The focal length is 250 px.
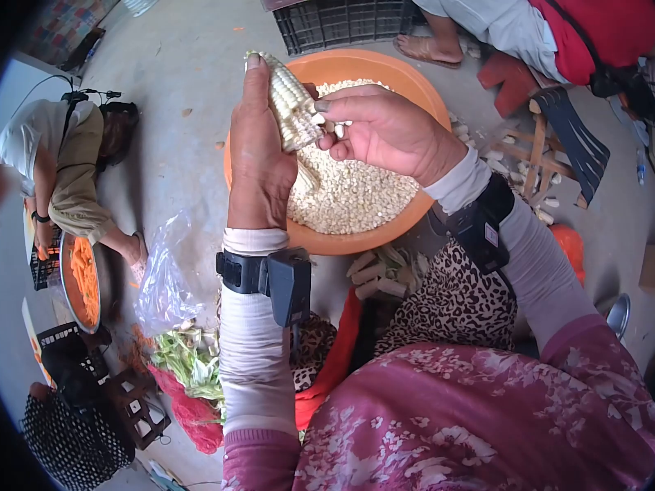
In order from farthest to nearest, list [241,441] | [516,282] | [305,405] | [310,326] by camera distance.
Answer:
[310,326] → [305,405] → [516,282] → [241,441]

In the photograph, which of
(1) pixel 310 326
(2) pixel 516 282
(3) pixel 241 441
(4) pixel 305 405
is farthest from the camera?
(1) pixel 310 326

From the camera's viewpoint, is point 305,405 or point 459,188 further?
point 305,405

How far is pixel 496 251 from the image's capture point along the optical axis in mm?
178

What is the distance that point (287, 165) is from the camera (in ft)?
0.693

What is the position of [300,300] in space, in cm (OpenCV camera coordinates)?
(-2.3, 4.6, 20.8)

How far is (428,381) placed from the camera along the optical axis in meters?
0.220

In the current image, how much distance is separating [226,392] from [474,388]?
0.822 feet

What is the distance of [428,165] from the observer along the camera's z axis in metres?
0.197

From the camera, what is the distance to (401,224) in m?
0.534

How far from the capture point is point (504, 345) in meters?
0.305

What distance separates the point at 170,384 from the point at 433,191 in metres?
1.137

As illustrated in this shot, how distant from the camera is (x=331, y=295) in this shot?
72.4 centimetres

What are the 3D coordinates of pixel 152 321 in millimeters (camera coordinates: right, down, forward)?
(-596, 256, 670)

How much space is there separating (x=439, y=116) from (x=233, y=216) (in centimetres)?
49.4

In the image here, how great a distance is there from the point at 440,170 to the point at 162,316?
2.776ft

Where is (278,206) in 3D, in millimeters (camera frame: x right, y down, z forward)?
(-43, -34, 218)

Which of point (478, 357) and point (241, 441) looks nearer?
point (241, 441)

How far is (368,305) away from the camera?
2.108 ft

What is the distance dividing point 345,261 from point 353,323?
0.928 feet

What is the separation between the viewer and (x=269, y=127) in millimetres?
181

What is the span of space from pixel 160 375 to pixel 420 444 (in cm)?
117.5

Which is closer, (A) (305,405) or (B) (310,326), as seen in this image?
(A) (305,405)
